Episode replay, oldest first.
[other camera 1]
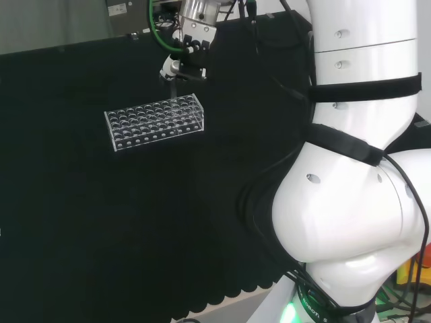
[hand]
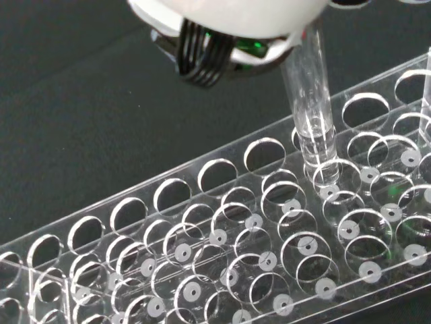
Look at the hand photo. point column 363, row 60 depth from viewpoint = 27.7 centimetres
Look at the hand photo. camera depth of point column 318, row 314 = 21.5 centimetres
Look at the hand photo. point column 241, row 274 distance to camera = 23.6 centimetres
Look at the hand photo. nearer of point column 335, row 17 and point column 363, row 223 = Point column 363, row 223
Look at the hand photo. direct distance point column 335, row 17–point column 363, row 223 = 15.8 centimetres
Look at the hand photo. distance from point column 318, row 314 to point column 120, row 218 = 14.1 centimetres
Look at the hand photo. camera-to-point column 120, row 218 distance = 28.1 centimetres
